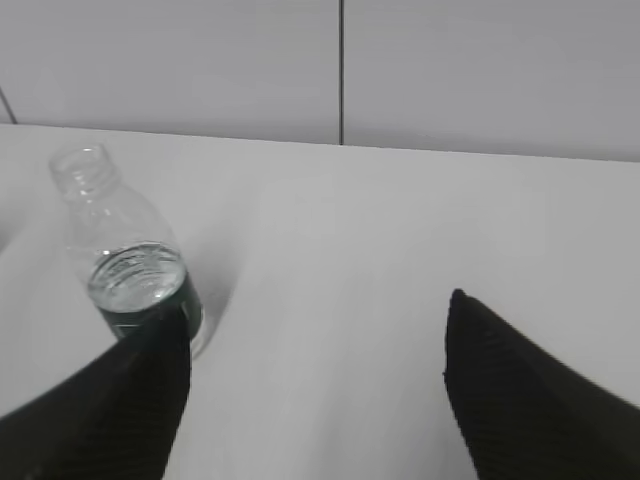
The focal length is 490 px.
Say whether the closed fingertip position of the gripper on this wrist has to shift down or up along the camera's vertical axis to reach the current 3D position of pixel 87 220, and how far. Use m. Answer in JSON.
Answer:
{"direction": "up", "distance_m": 0.026}

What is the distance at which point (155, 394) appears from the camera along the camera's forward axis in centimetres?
9.8

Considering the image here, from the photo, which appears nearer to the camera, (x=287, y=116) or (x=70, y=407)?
(x=70, y=407)

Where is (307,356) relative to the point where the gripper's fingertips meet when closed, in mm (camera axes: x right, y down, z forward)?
(-10, 72, 235)

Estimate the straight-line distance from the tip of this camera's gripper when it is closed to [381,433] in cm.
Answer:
22.4

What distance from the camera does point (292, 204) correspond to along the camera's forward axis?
18.86 inches

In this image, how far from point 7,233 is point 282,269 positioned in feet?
0.889

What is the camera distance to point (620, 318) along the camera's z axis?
0.365 m

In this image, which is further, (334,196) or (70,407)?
(334,196)

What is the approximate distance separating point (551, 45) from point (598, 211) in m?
0.157

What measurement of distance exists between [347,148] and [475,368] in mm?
453

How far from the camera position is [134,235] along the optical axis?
28.1cm

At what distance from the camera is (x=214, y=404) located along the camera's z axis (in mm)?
334

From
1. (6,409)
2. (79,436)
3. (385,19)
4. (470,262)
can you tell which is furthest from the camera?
(385,19)

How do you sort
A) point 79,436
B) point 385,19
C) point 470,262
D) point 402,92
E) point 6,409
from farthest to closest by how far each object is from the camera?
point 402,92 > point 385,19 > point 470,262 > point 6,409 > point 79,436

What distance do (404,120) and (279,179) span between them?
0.151 meters

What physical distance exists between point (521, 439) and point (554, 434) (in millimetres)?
13

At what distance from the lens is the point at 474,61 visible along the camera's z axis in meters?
0.473

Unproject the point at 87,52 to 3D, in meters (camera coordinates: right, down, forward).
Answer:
(-0.256, -0.185, 0.540)

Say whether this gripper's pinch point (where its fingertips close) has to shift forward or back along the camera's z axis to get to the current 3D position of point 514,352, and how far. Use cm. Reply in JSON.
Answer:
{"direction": "back", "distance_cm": 3.1}

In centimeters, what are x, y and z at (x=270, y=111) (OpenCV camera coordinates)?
(-5.8, -12.4, 55.4)

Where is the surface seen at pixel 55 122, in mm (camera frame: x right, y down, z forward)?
(-335, -124, 621)

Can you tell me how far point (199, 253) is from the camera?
1.433 feet

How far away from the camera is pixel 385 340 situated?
362 mm

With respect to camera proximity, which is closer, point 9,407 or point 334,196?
point 9,407

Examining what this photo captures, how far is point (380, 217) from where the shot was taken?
1.503ft

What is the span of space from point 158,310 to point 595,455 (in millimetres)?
275
